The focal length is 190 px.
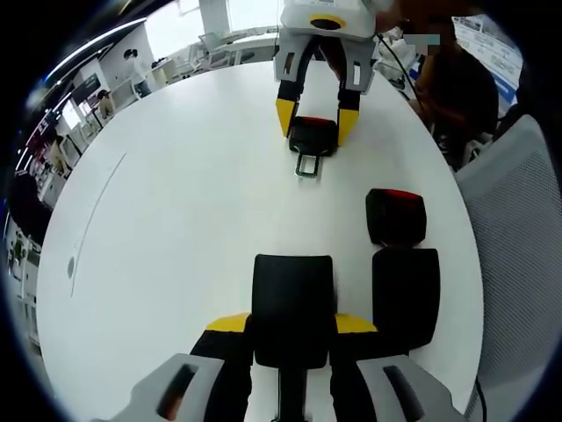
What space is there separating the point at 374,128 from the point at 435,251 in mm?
188

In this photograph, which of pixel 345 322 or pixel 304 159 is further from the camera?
pixel 304 159

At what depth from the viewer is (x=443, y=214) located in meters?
0.15

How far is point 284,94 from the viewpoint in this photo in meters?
0.17

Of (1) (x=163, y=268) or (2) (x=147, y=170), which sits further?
(2) (x=147, y=170)

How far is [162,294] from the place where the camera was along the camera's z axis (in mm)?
131

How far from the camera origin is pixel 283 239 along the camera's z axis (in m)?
0.15

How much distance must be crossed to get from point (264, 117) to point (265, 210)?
15.5 cm

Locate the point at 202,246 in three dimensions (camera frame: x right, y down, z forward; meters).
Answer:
(-0.075, 0.019, 0.150)

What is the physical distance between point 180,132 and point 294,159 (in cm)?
20.1

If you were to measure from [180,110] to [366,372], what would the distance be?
443 millimetres

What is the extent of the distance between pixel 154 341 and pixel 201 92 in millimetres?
463

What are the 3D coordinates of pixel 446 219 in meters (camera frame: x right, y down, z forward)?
(0.175, -0.006, 0.152)

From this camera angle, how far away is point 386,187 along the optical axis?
0.17 metres

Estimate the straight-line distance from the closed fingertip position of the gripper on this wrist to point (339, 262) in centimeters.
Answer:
5.2

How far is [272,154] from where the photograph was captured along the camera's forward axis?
0.634 feet

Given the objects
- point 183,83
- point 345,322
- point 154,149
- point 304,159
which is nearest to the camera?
point 345,322

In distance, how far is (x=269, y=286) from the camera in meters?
0.11

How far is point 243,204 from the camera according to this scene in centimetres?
16.6

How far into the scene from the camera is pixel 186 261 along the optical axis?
0.472 ft

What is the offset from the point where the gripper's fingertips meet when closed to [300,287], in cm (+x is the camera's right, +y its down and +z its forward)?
(0.3, -2.1, -1.1)

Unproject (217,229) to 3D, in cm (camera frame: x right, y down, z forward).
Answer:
(-6.3, 0.4, 15.6)

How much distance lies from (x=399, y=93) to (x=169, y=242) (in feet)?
1.65

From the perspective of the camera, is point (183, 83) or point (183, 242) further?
point (183, 83)

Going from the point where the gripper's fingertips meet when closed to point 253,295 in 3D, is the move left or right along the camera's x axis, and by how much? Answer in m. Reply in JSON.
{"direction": "left", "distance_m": 0.025}

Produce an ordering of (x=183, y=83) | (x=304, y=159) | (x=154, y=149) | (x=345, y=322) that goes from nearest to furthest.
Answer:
(x=345, y=322), (x=304, y=159), (x=154, y=149), (x=183, y=83)

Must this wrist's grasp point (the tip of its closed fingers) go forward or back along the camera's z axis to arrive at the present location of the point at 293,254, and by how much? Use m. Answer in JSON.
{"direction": "forward", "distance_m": 0.029}
